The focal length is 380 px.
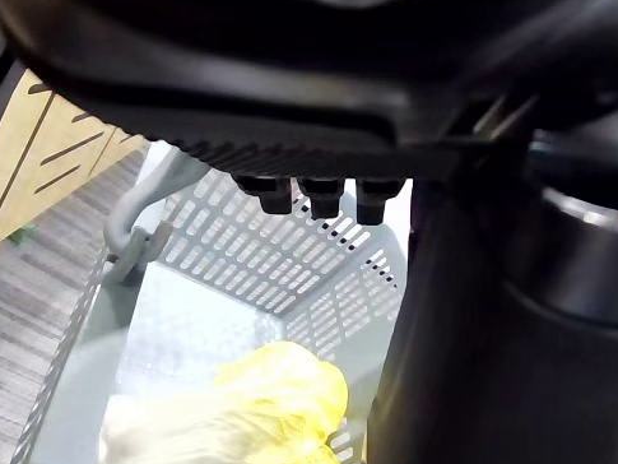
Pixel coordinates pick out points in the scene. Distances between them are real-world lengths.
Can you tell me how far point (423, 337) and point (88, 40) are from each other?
0.197 feet

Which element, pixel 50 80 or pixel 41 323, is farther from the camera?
pixel 41 323

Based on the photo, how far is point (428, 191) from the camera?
72 mm

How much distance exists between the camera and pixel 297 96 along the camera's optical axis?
0.179 feet

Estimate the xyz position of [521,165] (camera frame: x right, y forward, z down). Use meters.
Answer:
(0.034, 0.057, -0.011)

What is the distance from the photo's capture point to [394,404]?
6.0 cm

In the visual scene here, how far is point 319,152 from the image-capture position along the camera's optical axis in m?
0.068

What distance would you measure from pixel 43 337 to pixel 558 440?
1051 mm

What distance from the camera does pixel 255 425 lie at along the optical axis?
244 mm

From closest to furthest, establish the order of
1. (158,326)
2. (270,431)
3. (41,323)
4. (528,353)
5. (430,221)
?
(528,353)
(430,221)
(270,431)
(158,326)
(41,323)

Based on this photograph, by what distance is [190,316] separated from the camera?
16.02 inches

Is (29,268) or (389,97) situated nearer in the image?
(389,97)

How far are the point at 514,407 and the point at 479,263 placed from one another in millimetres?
19

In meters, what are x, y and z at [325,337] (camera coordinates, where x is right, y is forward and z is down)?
(0.019, 0.416, 0.117)

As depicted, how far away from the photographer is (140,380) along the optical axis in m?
0.344

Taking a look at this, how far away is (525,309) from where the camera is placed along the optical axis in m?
0.043

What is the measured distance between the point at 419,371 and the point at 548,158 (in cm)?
3.9

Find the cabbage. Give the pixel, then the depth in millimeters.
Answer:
(229, 436), 240 millimeters
